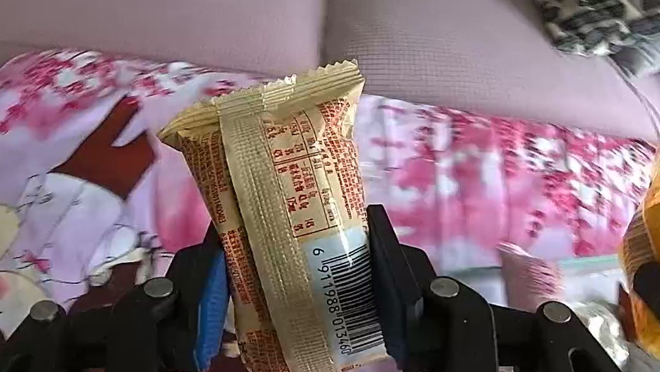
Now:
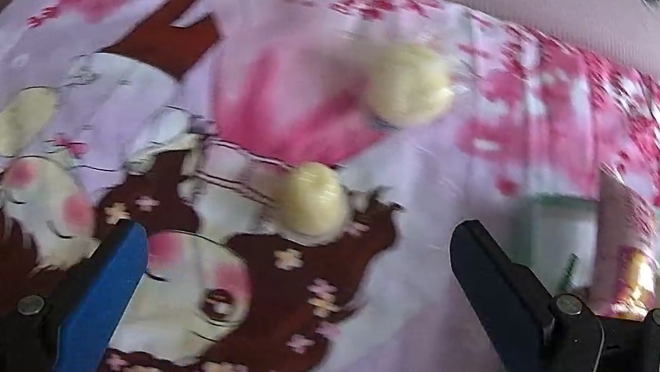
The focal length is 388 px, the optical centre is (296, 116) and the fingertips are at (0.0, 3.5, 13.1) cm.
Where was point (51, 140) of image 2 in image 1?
[19, 257]
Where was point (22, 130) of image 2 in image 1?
out of view
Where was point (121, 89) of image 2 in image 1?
[74, 209]
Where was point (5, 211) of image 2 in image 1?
out of view
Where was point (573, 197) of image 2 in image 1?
[485, 266]
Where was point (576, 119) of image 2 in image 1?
[488, 192]
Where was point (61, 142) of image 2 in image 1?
[28, 258]
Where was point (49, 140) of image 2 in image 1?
[17, 257]
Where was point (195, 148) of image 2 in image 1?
[144, 260]
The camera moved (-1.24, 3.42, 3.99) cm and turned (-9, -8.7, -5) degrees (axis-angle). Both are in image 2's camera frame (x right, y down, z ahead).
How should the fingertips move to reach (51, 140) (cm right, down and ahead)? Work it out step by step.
In image 1: (19, 257)
Lens distortion: too large to triangulate
Depth ≈ 23.1 cm
Right of the camera ≈ -17.1 cm
Down from the camera ≈ 1.7 cm
Offset = (right, down, depth) − fingertips = (-17.1, 1.7, 23.1) − (0.0, 3.5, 13.1) = (-17.1, -1.8, 10.0) cm
If I closed now, would that point be between the fingertips? no
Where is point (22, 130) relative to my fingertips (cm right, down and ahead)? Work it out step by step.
In image 1: out of view, so can't triangulate
Depth ≈ 23.4 cm
Right of the camera ≈ -20.2 cm
Down from the camera ≈ 1.0 cm
Offset = (right, down, depth) − fingertips = (-20.2, 1.0, 23.4) − (0.0, 3.5, 13.1) = (-20.2, -2.5, 10.3) cm
If I closed now, would that point be between the fingertips? no
